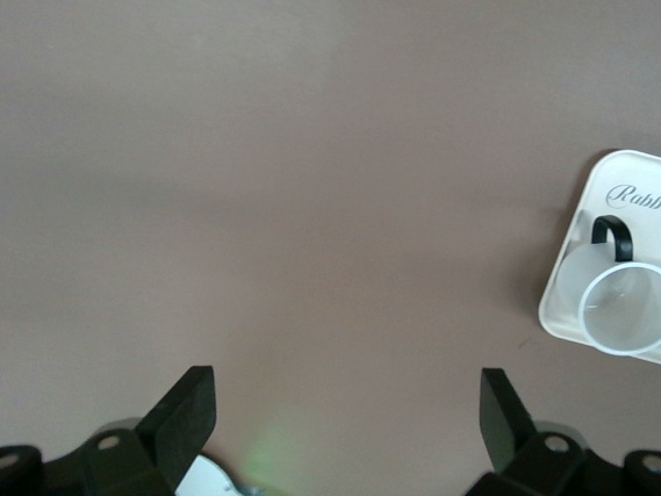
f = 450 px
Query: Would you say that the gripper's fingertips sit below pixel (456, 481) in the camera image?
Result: no
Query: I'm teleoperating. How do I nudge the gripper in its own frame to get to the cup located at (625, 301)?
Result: right 0.287 m; down 0.055 m; forward 0.329 m
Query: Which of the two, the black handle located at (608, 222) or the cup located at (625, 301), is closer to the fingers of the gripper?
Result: black handle
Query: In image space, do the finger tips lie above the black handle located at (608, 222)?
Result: no
